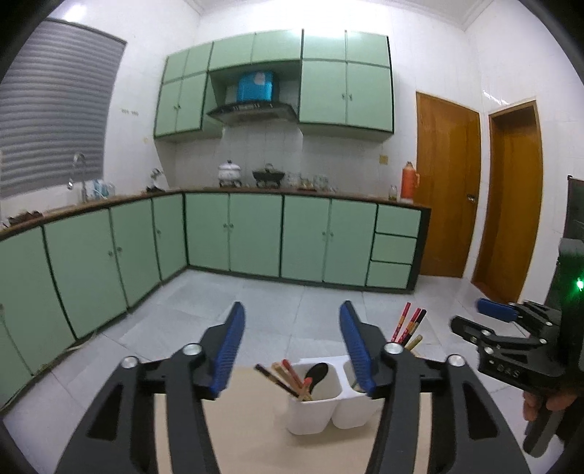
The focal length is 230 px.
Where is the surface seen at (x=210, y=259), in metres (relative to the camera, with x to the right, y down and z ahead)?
(-0.772, 0.101, 2.015)

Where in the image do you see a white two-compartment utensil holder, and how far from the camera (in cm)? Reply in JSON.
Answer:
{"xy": [321, 408], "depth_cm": 23.7}

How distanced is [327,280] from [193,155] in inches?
81.03

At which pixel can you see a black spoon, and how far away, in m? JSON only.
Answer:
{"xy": [318, 369], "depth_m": 0.284}

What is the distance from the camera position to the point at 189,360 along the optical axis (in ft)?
0.229

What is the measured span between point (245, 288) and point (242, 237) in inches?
17.22

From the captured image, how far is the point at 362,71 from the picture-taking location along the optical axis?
138.8cm

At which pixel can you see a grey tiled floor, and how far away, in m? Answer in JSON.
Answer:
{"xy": [277, 303], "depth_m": 1.640}

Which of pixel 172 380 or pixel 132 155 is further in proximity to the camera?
pixel 132 155

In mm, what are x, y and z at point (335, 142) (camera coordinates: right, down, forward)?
(438, -1066, 2037)

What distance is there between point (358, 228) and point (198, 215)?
140.6 centimetres

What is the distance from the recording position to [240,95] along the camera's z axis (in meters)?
1.751

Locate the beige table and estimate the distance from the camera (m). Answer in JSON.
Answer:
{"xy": [248, 426], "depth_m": 0.278}

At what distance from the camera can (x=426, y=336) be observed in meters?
1.233

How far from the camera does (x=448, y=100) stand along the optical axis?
5.364 feet

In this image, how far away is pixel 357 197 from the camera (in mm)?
1660

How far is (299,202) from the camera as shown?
5.662 feet

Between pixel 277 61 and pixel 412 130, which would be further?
pixel 412 130

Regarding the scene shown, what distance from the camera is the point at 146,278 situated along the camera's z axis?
1.443m

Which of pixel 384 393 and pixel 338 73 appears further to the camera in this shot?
pixel 338 73

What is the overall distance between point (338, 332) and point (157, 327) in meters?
1.161
